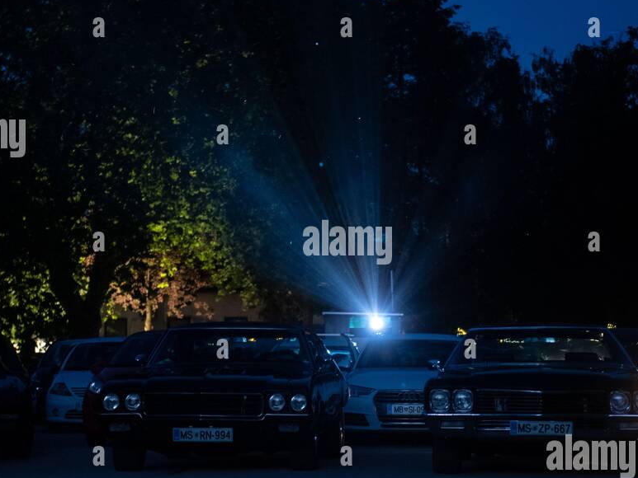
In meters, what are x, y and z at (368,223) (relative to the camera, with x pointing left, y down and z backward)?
(-1.74, -0.54, -56.70)

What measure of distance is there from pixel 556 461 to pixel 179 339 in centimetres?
498

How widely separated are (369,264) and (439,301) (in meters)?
4.08

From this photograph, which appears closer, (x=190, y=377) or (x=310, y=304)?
(x=190, y=377)

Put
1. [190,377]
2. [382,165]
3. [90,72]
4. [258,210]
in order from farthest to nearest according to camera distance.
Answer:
[382,165]
[258,210]
[90,72]
[190,377]

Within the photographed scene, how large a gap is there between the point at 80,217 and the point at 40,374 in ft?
25.8

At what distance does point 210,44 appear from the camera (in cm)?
4327

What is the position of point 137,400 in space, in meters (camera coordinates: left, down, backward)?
(1.93, 1.72, -17.19)

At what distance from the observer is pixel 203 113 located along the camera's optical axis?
43193 mm

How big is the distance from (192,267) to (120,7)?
1776 cm

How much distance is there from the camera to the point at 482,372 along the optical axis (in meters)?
16.9

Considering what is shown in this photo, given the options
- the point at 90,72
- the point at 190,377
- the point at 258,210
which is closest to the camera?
the point at 190,377

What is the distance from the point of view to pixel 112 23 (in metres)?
41.2

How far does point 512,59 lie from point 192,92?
104 feet

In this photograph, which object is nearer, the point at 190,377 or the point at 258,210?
the point at 190,377

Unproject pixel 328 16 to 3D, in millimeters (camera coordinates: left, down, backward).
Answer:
(-331, -7410, -53837)

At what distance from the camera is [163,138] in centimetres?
4141

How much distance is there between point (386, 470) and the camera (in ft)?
56.7

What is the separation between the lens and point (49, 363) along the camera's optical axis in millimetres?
33173

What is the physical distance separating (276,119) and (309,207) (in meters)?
3.77

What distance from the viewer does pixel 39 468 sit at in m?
18.0

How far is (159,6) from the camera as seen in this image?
1661 inches
